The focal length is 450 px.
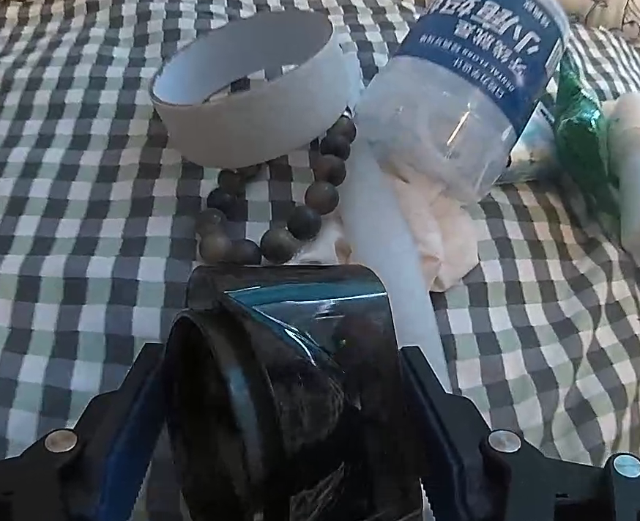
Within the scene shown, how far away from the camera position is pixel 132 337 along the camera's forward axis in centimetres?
13.6

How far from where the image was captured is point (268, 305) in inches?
3.69

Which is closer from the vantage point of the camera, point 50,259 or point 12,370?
point 12,370

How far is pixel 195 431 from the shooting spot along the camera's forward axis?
4.11 inches

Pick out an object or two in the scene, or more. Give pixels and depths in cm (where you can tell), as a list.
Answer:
- white tube (387,250): 14.9 cm
- bead string (284,206)
- white ring (254,97)
- dark glossy roll (298,426): 8.2 cm
- checked cloth (42,250): 14.7 cm
- empty bottle (466,80): 14.1 cm

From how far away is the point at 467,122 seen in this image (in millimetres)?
148

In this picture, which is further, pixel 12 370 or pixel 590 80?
pixel 590 80

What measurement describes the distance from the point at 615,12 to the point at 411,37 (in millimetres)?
305

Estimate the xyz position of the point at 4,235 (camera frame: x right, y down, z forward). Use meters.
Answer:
(-0.124, -0.009, 0.147)

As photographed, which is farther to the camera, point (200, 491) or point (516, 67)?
point (516, 67)

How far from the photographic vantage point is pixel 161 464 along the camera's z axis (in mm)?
116

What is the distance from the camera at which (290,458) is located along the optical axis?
80mm

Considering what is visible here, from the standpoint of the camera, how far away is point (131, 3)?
23.0 centimetres

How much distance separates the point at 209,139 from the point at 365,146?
0.06 m

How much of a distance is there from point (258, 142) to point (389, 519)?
0.13 m

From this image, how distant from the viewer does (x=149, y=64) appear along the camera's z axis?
210mm

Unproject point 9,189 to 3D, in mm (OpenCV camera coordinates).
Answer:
(-133, -30, 159)

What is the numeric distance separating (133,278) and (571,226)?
7.81 inches
